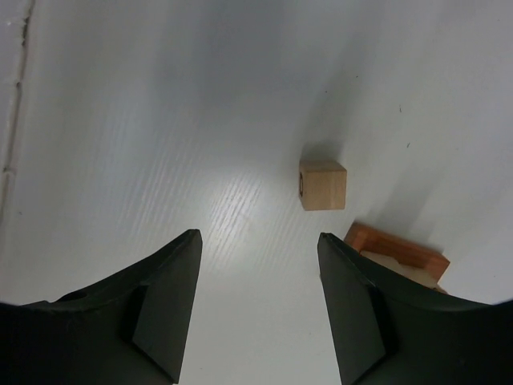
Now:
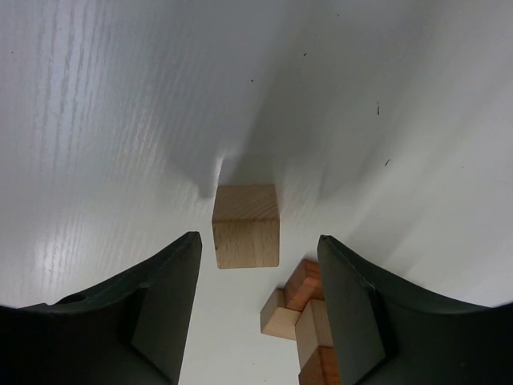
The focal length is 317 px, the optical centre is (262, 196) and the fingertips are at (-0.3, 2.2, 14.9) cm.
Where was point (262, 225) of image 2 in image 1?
[336, 175]
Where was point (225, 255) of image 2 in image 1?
[310, 198]
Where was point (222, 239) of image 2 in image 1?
[310, 185]
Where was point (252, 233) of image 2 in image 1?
[329, 180]
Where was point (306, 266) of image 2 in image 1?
[357, 226]
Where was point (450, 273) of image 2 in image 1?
[463, 237]
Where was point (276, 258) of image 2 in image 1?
[343, 203]
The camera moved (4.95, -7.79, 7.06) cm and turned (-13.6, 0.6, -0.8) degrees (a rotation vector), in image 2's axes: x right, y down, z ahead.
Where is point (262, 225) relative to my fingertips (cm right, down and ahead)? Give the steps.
Same point in image 1: (336, 175)
Lens distortion: small
With the camera's turn undone = (336, 175) rotated by (13.6, -0.6, 0.8) degrees = (337, 98)
Parallax in y = 98 - 225 = -127 px
Pixels from centre = 98 - 196 = -98 px
Depth = (focal length * move down - pixels from centre * move ahead) / parallax = (317 * (-7.79) - (-98) * 7.06) / (-127) = (-2469.43 - (-691.88)) / (-127) = -1777.55 / (-127) = 14.0 cm
Right of the camera = (x - centre x) * depth / focal length = (262 - 262) * 14.0 / 317 = 0.0 cm
Down from the camera = (y - centre y) * depth / focal length = (225 - 196) * 14.0 / 317 = 1.3 cm
From the fingertips = (right, down, depth) - fingertips = (0.0, 1.3, 14.0) - (-0.3, 2.2, 14.9) = (0.3, -0.9, -0.9) cm
Between the fingers? maybe
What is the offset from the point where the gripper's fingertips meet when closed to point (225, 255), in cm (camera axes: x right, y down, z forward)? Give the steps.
Same point in image 1: (310, 198)
Lens distortion: small
With the camera's turn undone = (310, 198) rotated by (13.6, -0.6, 0.8) degrees = (308, 122)
Parallax in y = 122 - 255 = -133 px
Pixels from centre = 122 - 196 = -74 px
Depth = (focal length * move down - pixels from centre * move ahead) / parallax = (317 * (-7.79) - (-74) * 7.06) / (-133) = (-2469.43 - (-522.44)) / (-133) = -1946.99 / (-133) = 14.6 cm
Right of the camera = (x - centre x) * depth / focal length = (225 - 262) * 14.6 / 317 = -1.7 cm
Down from the camera = (y - centre y) * depth / focal length = (255 - 196) * 14.6 / 317 = 2.7 cm
From the fingertips = (right, down, depth) - fingertips = (-1.7, 2.7, 14.6) - (-0.3, 2.2, 14.9) = (-1.4, 0.5, -0.3) cm
Between the fingers? yes
